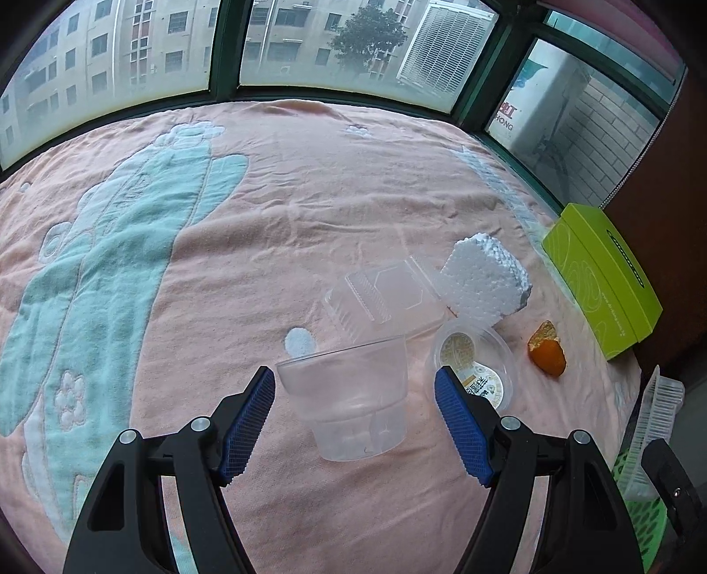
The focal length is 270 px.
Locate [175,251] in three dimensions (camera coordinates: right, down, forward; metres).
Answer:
(-0.134, -0.037, 0.172)

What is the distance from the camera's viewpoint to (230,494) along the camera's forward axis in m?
0.10

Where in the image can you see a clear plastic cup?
[349, 398]

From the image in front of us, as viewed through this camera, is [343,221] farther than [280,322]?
Yes

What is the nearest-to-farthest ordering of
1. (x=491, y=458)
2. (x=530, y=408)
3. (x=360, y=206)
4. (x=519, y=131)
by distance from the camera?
(x=491, y=458) < (x=530, y=408) < (x=360, y=206) < (x=519, y=131)

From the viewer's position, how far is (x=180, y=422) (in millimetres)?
117

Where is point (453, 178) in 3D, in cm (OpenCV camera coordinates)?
(15.1, -18.4, 36.0)

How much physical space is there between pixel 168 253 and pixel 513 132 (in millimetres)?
1037

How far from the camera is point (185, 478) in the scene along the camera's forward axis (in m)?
0.05

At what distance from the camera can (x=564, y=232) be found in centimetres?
29.1

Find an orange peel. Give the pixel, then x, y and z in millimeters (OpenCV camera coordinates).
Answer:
[548, 351], at (171, 44, 190)

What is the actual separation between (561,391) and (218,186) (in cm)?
38.6

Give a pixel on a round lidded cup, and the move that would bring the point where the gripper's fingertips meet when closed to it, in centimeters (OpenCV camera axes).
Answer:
(475, 362), offset (8.0, 0.5, 3.0)

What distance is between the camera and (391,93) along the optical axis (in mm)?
509

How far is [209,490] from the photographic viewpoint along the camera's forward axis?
47 mm

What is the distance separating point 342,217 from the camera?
0.773ft

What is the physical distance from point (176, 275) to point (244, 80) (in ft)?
1.51

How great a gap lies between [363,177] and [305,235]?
4.92 inches

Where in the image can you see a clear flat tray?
(385,296)

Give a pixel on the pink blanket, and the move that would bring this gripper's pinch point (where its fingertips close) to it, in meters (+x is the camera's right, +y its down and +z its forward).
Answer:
[309,186], offset (-0.043, -0.150, 0.123)

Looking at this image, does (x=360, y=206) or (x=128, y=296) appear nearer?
(x=128, y=296)

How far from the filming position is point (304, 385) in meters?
0.14

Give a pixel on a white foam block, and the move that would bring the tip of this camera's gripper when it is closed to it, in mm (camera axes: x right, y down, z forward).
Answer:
[484, 278], offset (92, -50, 44)
